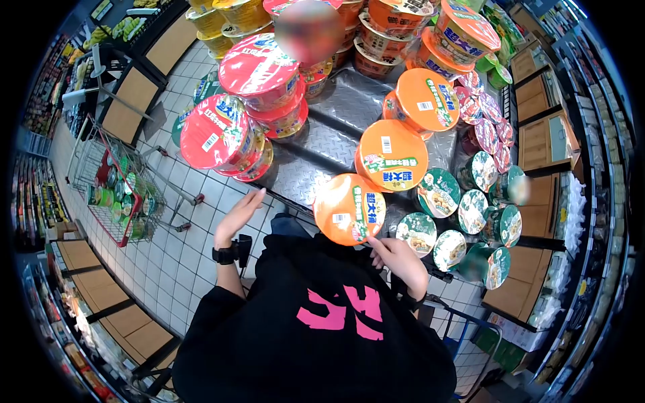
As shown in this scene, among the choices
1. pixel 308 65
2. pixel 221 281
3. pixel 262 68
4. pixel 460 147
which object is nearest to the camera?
pixel 262 68

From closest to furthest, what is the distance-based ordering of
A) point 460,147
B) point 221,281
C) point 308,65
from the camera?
point 221,281
point 308,65
point 460,147

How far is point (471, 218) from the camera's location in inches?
19.81

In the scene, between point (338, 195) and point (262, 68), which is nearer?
point (262, 68)

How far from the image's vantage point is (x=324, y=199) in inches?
16.93

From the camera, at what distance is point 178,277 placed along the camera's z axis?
4.624 feet

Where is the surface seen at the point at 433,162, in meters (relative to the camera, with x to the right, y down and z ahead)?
(0.328, -0.110, 0.575)

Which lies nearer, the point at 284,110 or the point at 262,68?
the point at 262,68

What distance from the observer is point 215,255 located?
0.347m

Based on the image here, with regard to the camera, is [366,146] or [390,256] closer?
[390,256]

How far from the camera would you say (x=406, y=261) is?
1.081 feet

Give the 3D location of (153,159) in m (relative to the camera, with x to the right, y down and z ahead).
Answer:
(-1.580, -0.356, 1.356)

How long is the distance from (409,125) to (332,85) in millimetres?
302

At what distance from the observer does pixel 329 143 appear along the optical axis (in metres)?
0.601

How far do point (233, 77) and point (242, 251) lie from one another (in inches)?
13.37

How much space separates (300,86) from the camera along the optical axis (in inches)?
15.50

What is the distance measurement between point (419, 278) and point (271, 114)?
41.8 cm

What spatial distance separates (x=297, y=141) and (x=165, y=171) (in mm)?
1608

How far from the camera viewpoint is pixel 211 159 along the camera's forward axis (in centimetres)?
31.8

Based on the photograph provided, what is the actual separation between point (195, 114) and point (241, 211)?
21.8 cm

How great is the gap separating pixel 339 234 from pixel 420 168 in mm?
216

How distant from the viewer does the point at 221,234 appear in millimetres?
358

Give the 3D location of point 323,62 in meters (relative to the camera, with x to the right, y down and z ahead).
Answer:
(-0.009, -0.331, 0.425)
